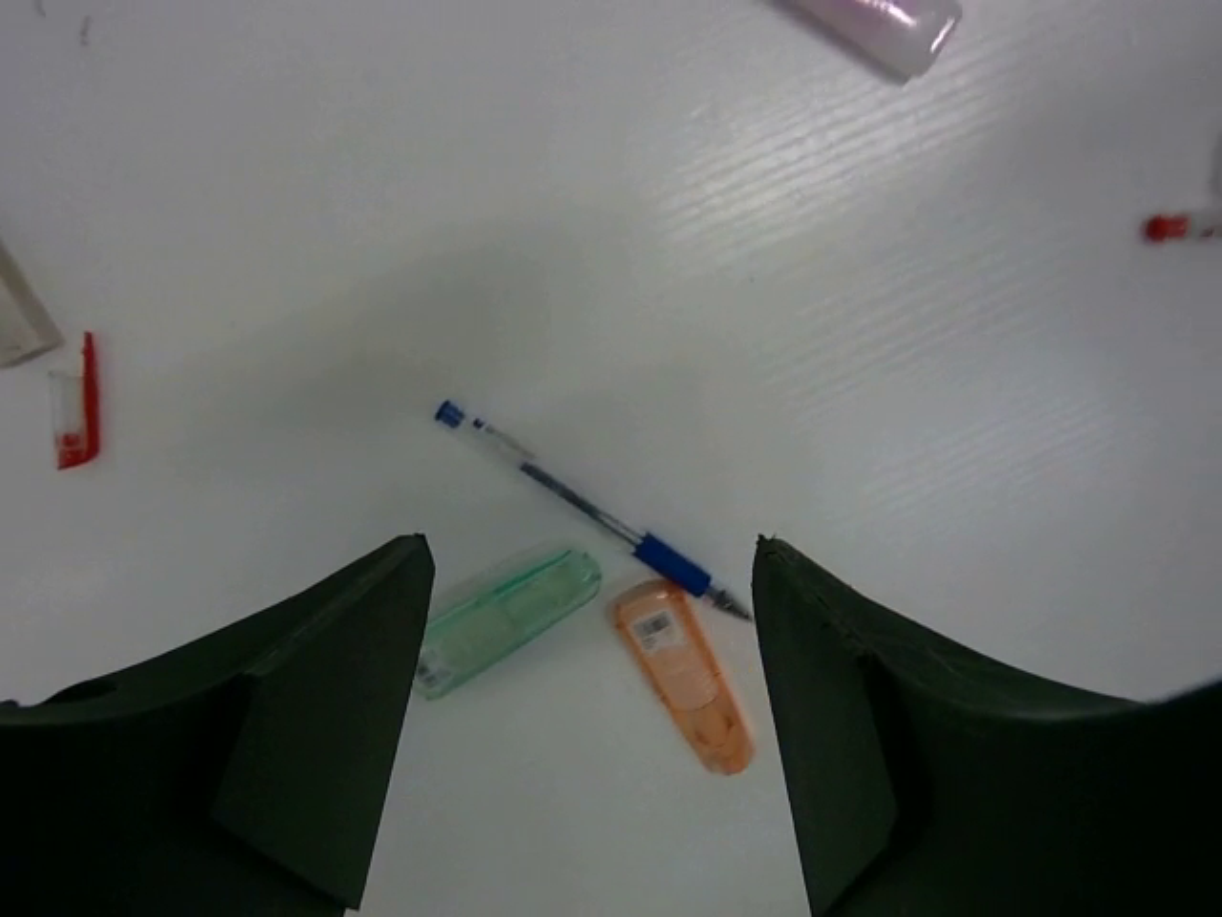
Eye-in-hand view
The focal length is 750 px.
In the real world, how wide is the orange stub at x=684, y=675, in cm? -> The orange stub at x=684, y=675: about 2.5 centimetres.
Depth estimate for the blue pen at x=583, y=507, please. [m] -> It's 0.266 metres away.
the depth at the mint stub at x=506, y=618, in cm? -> Maybe 27.1 centimetres.
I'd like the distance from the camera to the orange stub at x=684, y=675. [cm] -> About 27.4 centimetres.
